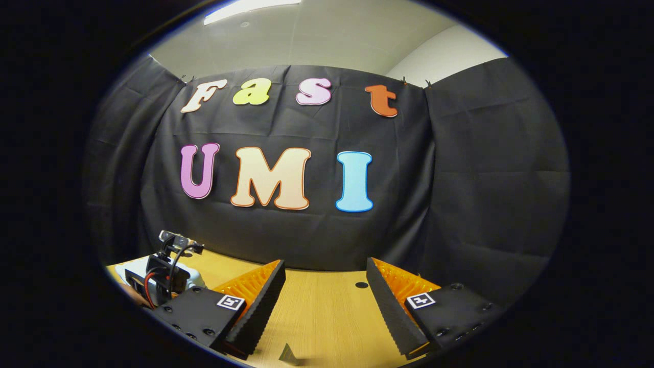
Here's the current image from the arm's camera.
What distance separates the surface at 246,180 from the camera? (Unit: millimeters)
678 millimeters.
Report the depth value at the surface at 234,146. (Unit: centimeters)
68.0 centimeters.
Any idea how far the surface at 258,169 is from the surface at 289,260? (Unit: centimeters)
50.5 centimeters.
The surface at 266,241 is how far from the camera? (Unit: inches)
27.0 inches.
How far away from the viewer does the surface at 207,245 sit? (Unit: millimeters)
665 millimeters.
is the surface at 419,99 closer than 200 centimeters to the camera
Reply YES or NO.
YES.
